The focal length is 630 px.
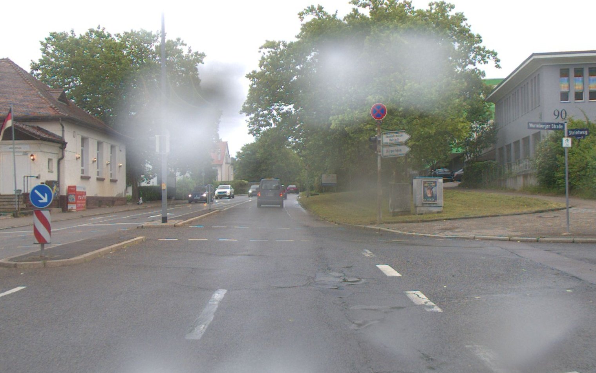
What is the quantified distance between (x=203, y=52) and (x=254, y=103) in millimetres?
13614

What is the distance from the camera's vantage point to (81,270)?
11.7 meters

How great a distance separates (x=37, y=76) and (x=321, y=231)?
128 feet

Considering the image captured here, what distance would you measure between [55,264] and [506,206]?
773 inches

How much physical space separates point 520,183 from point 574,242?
84.9 feet

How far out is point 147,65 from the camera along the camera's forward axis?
170ft

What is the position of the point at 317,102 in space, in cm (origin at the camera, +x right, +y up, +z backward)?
(123, 520, -4143)

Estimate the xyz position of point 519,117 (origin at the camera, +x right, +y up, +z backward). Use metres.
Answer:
(16.79, 4.96, -48.15)

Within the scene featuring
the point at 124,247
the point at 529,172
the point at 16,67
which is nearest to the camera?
the point at 124,247

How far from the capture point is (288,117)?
46.1 m

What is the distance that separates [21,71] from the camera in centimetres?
4354

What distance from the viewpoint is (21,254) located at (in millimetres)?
11723

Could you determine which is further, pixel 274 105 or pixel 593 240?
pixel 274 105

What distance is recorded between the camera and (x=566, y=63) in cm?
4059

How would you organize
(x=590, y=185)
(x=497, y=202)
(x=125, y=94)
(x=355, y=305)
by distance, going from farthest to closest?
(x=125, y=94) → (x=590, y=185) → (x=497, y=202) → (x=355, y=305)

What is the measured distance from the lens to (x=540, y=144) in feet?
118

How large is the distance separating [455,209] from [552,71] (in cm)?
1965

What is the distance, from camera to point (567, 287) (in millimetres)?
9543

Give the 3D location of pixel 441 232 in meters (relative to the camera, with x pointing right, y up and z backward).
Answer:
(4.43, -1.36, -19.62)

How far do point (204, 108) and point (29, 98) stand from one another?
1996 centimetres

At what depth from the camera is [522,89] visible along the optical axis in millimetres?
46977

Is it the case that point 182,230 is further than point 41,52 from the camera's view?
No

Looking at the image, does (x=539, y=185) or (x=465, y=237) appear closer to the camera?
(x=465, y=237)
